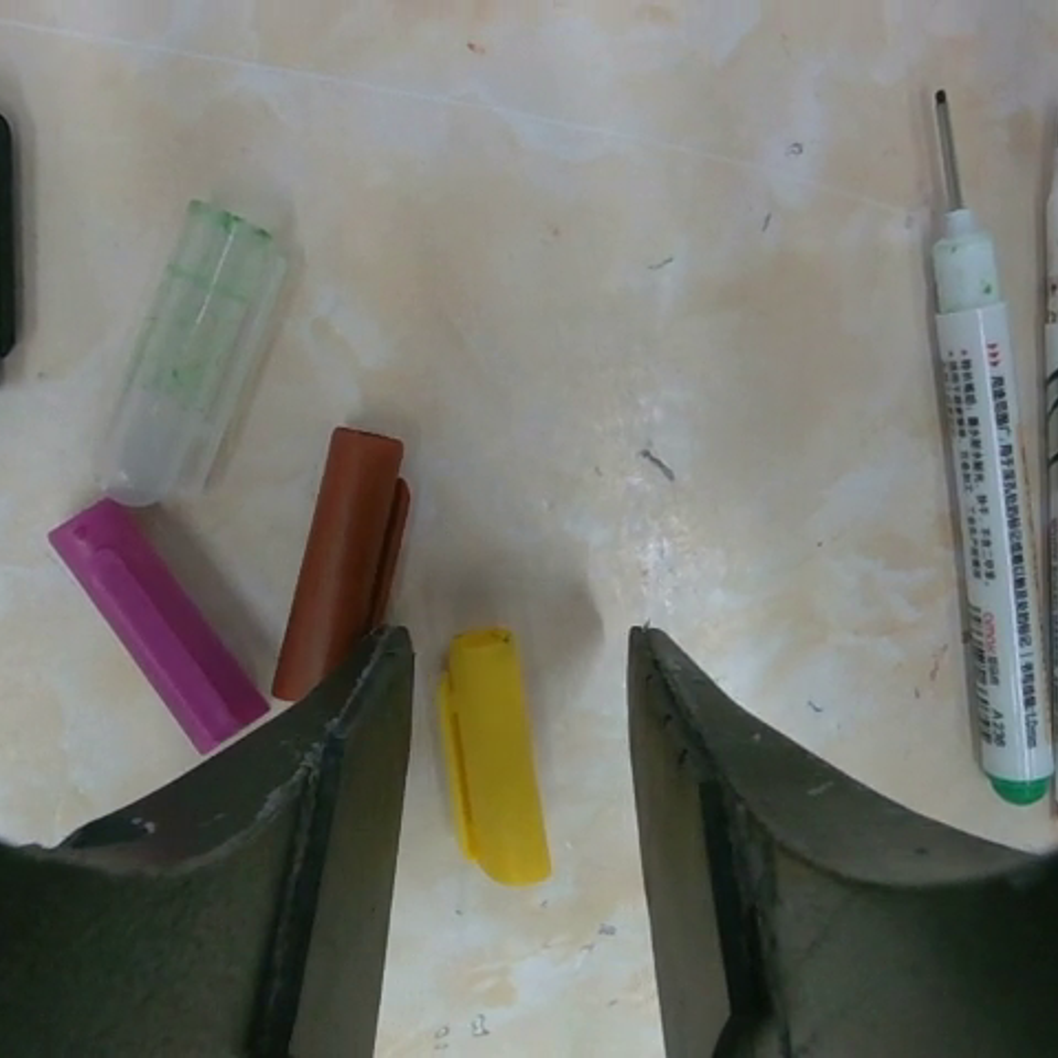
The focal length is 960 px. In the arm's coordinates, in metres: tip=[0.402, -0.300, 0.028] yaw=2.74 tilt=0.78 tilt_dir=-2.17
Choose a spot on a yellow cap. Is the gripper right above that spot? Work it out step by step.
Yellow cap: pixel (479, 688)
Spot straight below the gripper: (515, 648)
Error right in the picture: about -0.005 m
Error up in the picture: about -0.006 m
Picture right, in the arm's axes = (cos(yaw), sin(yaw)) = (cos(2.74), sin(2.74)) = (-0.920, 0.391)
Picture up, in the arm's axes = (-sin(yaw), cos(yaw)) = (-0.391, -0.920)
Move = error right * picture right + error up * picture up = -0.005 * (-0.920, 0.391) + (-0.006) * (-0.391, -0.920) = (0.007, 0.004) m
New position = tip + move = (0.402, -0.300) + (0.007, 0.004) = (0.409, -0.296) m
Distance to move = sqrt(0.007^2 + 0.004^2) = 0.008 m
Lined up (within 0.02 m)? 0.008 < 0.02, so yes
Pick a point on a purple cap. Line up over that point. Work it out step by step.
Purple cap: pixel (201, 682)
Spot straight below the gripper: (515, 648)
Error right in the picture: about -0.047 m
Error up in the picture: about -0.002 m
Picture right, in the arm's axes = (cos(yaw), sin(yaw)) = (cos(2.74), sin(2.74)) = (-0.920, 0.391)
Picture up, in the arm's axes = (-sin(yaw), cos(yaw)) = (-0.391, -0.920)
Move = error right * picture right + error up * picture up = -0.047 * (-0.920, 0.391) + (-0.002) * (-0.391, -0.920) = (0.044, -0.017) m
New position = tip + move = (0.402, -0.300) + (0.044, -0.017) = (0.446, -0.317) m
Distance to move = sqrt(0.044^2 + (-0.017)^2) = 0.047 m
Lined up before moving (within 0.02 m)? 0.047 >= 0.02, so no
